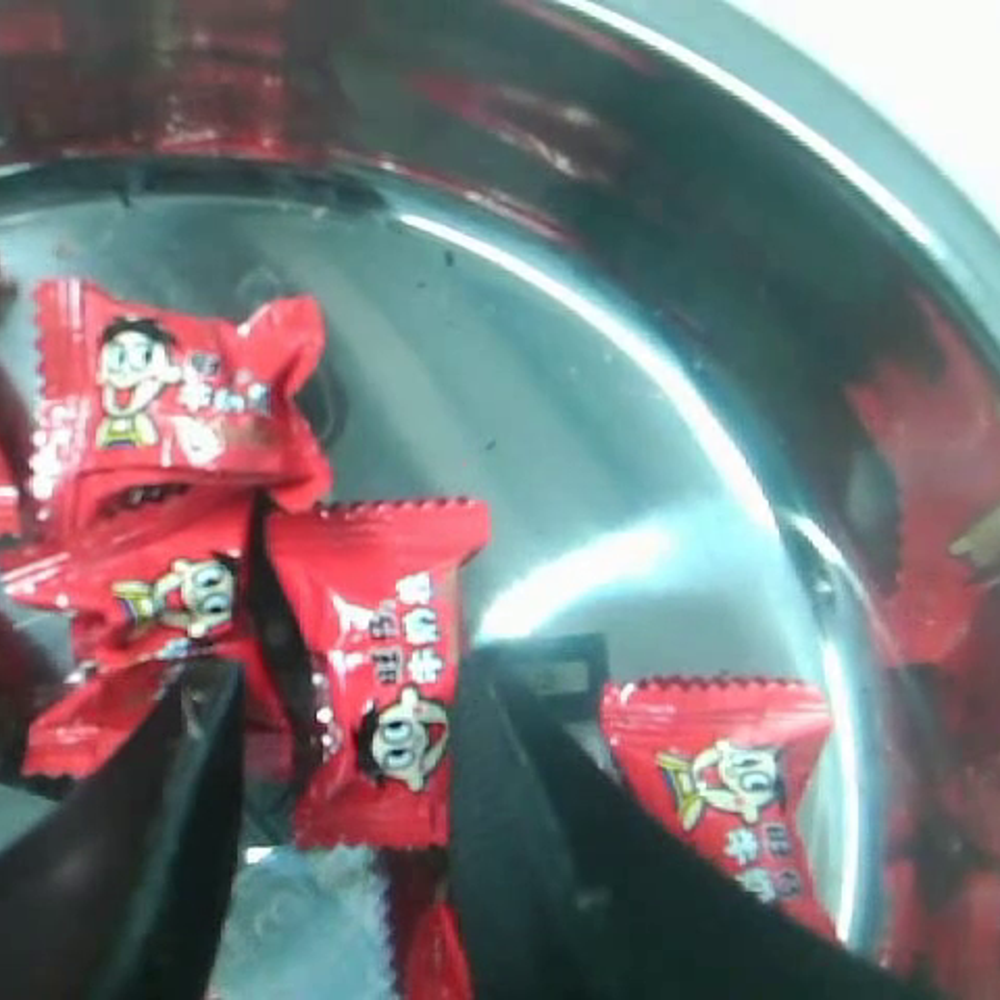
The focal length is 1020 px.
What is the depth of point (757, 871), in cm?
13.0
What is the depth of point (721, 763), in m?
0.134
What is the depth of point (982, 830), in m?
0.133
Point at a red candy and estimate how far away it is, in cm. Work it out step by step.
Location: (365, 571)
Edge pixels: (376, 506), (395, 845)
Span in the image = sqrt((395 - 376)**2 + (845 - 506)**2) = 340 px
Real span ~ 4.1 cm
Depth = focal length * real span / span in the image = 1020 * 4.1 / 340 = 12.3 cm
